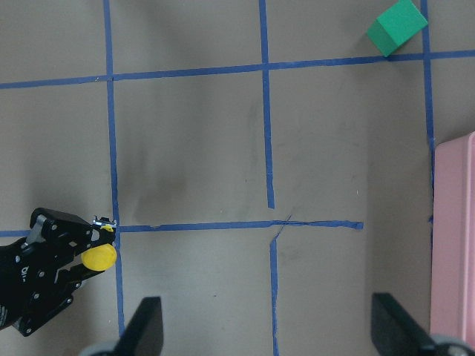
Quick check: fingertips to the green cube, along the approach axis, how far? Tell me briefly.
Still 12.5 inches.
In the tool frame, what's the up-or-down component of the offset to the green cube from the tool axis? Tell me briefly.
Jog 9.2 inches up.
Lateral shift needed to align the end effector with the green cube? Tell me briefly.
Approximately 7.8 inches right.
